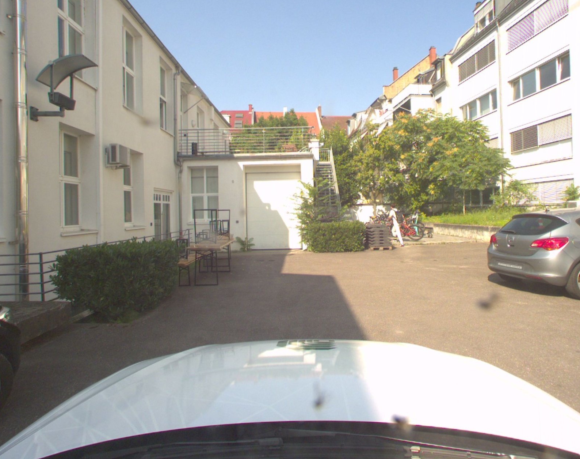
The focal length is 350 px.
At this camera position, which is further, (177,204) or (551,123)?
(551,123)

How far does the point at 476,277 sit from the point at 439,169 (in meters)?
12.4

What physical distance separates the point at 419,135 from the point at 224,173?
12621mm

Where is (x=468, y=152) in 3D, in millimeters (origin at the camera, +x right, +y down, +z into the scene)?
(9961, -4267, 19307)

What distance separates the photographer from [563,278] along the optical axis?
18.5ft

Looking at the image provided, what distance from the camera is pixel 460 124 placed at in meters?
21.2

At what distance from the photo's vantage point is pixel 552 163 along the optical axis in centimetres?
1748

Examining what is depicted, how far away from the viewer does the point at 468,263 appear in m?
9.70

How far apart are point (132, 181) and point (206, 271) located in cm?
493

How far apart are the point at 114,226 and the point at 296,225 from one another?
25.3 ft

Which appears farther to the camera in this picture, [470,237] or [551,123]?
[551,123]

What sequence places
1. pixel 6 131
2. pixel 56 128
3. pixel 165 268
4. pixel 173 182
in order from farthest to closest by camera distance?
1. pixel 173 182
2. pixel 56 128
3. pixel 6 131
4. pixel 165 268

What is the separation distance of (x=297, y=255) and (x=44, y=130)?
7661 mm

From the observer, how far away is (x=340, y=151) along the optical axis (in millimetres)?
26189

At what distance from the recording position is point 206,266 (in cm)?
1008

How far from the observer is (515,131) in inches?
787

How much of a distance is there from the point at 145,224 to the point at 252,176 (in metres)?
5.30

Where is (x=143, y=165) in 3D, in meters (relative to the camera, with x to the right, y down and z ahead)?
(-4.89, -2.12, 11.87)

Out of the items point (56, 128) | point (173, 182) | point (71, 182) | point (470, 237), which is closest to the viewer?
point (56, 128)

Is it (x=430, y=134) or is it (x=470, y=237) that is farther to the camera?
(x=430, y=134)

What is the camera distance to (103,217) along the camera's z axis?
9270 millimetres

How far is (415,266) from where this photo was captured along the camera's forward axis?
9543 millimetres

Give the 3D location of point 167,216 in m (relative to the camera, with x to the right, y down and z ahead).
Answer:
(-5.11, -0.55, 14.93)
